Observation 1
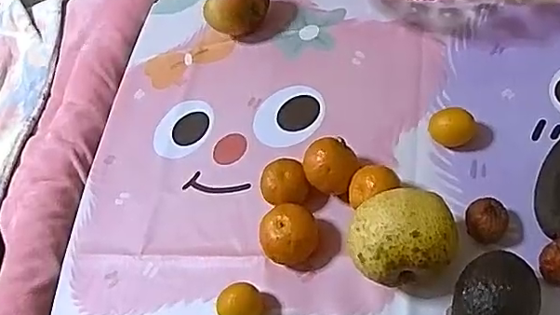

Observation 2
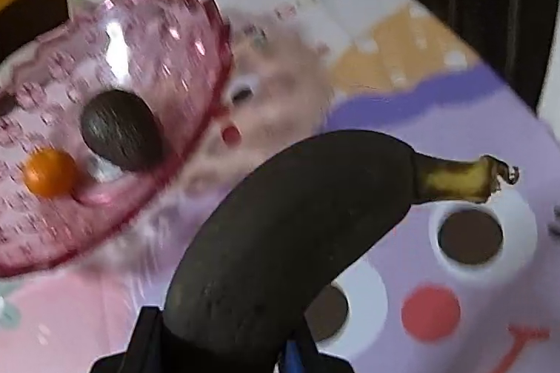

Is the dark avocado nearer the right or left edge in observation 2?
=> left
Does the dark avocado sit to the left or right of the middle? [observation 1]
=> right
